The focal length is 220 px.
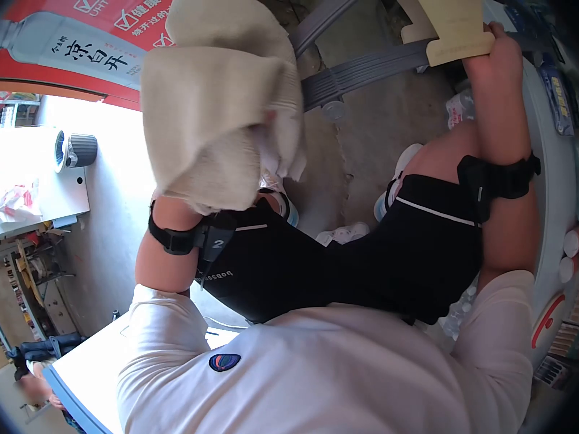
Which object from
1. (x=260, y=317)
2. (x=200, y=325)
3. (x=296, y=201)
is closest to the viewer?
(x=200, y=325)

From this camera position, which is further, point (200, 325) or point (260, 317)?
point (260, 317)

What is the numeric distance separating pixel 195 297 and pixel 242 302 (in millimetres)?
717

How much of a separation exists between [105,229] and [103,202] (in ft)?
0.496

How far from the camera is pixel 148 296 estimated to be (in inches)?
9.96

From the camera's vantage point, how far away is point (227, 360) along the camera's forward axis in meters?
0.201

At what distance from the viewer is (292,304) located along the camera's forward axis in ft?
1.167

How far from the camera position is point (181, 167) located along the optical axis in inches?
5.33

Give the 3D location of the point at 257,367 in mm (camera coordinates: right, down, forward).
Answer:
(-30, 152, 184)

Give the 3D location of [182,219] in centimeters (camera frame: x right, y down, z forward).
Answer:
(-11.3, 0.3, 21.7)

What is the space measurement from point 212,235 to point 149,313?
14.3 centimetres

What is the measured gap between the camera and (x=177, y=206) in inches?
8.20

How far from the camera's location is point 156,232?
0.221 meters

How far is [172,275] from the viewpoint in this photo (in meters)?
0.264

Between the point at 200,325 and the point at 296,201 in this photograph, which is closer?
the point at 200,325

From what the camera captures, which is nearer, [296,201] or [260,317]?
[260,317]

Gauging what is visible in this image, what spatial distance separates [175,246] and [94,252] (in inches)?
48.54

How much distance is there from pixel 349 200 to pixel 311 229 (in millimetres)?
167

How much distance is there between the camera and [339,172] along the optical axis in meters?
0.733

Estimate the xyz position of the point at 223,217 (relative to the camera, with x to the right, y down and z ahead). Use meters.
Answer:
(-0.078, 0.001, 0.257)

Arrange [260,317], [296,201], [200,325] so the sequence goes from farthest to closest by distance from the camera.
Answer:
[296,201] > [260,317] > [200,325]

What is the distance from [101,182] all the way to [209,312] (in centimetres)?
91.3

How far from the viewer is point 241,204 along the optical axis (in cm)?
19.3
